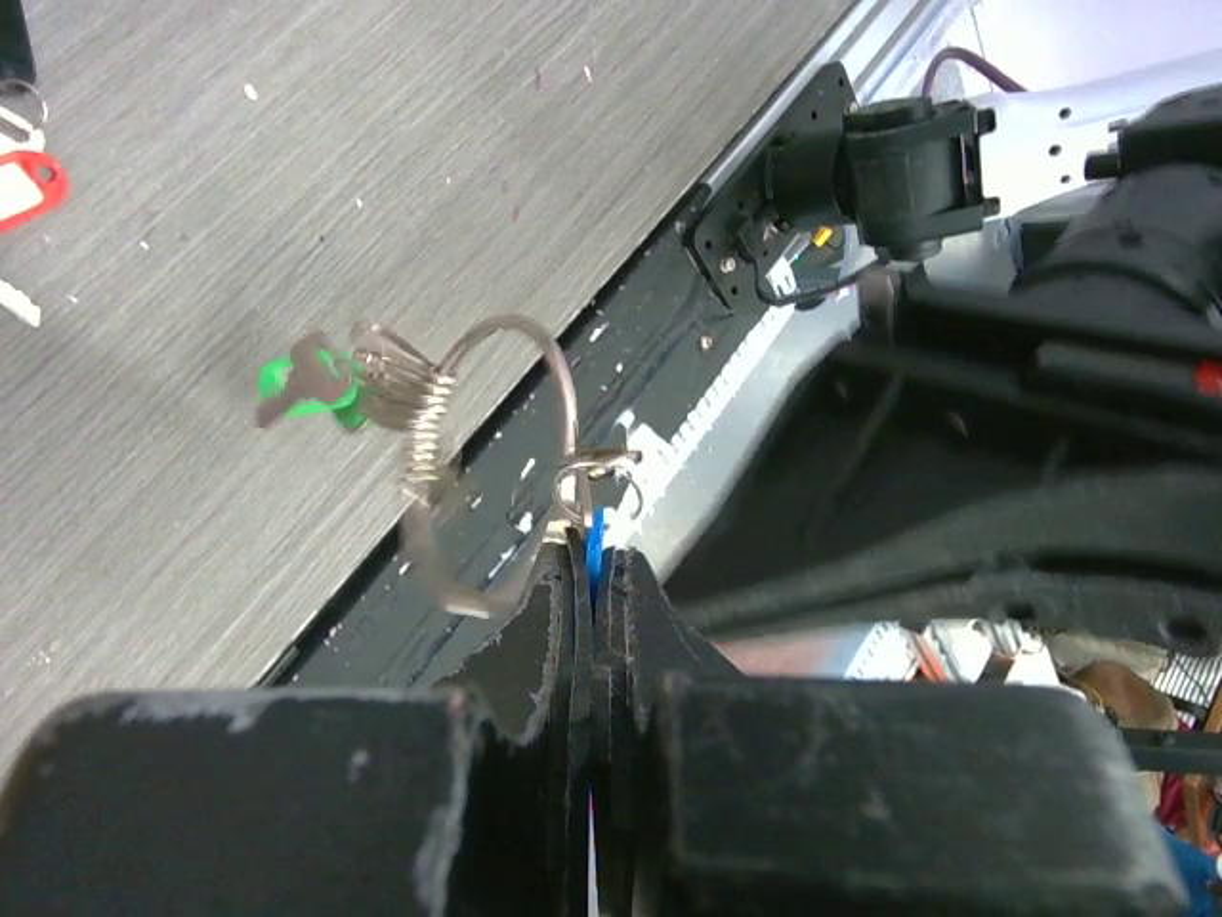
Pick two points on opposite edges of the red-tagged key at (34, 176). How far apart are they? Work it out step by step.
Real size ≈ 2.3 cm
Edge pixels: (34, 151), (34, 216)
Size in pixels = 216 - 151 = 65 px
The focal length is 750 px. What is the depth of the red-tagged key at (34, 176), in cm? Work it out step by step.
Distance = focal length × real size / size in pixels = 750 × 2.3 / 65 = 26.5 cm
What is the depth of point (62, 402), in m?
0.30
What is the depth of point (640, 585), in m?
0.11
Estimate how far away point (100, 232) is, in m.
0.30
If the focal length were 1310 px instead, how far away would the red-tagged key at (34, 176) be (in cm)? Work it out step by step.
Distance = focal length × real size / size in pixels = 1310 × 2.3 / 65 = 46.4 cm
